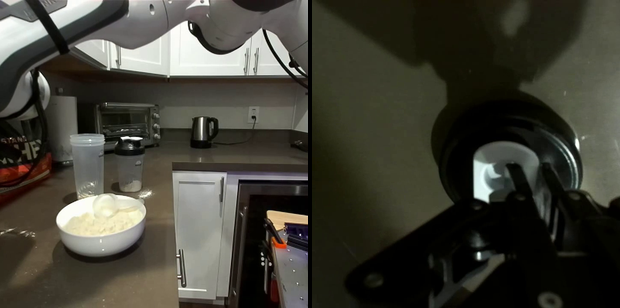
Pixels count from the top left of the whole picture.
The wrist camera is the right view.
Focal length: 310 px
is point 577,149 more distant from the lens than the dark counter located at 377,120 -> nope
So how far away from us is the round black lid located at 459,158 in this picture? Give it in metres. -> around 0.208 m
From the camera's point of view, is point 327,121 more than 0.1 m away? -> yep
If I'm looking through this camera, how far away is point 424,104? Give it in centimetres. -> around 21.3 cm
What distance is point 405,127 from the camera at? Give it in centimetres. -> around 22.7 cm
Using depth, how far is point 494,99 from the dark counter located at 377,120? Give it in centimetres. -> around 8.6 cm
